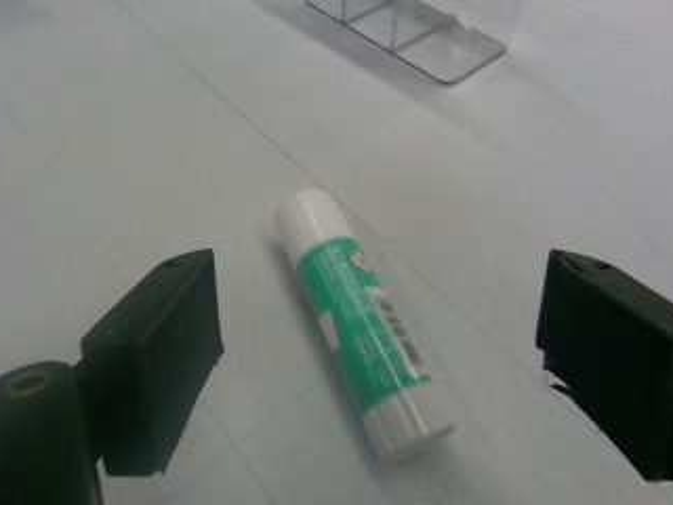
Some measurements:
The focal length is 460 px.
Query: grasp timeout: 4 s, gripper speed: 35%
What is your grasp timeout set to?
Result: 4 seconds
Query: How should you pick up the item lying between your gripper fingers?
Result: Line up the fingers across its narrow sides and close gently around the middle so it doesn't roll away.
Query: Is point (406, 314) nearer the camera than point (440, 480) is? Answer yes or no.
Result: no
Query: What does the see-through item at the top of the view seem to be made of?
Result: Clear plastic
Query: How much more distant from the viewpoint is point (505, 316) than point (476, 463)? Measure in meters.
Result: 0.028 meters
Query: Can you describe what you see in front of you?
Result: A tube with a green label and white ends lies on a pale surface between my two dark gripper fingers, with part of a transparent divided container behind it.
